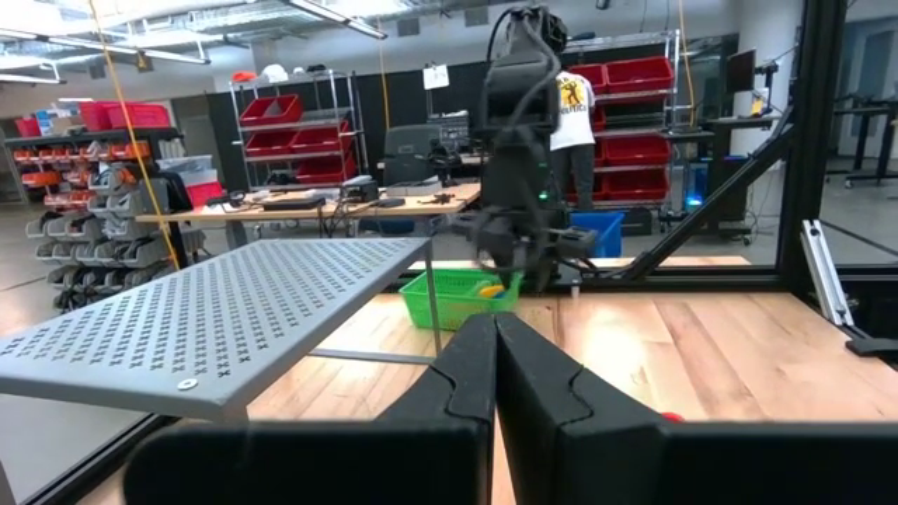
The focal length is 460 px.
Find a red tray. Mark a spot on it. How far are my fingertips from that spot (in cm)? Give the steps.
Where the fingertips would meet: at (494, 336), depth ≈ 11.0 cm
Red tray: at (643, 149), depth ≈ 351.2 cm
Ahead = object depth - fingertip depth = 351.2 - 11.0 = 340.2 cm
Right of the fingertips ≈ 146.9 cm
Down from the fingertips ≈ -85.0 cm
Distance = √(ahead² + right² + down²) = √(340.2² + 146.9² + (-85.0)²) = 380.2 cm
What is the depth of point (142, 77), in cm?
457.2
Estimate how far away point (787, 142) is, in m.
0.609
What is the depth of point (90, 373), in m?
0.259
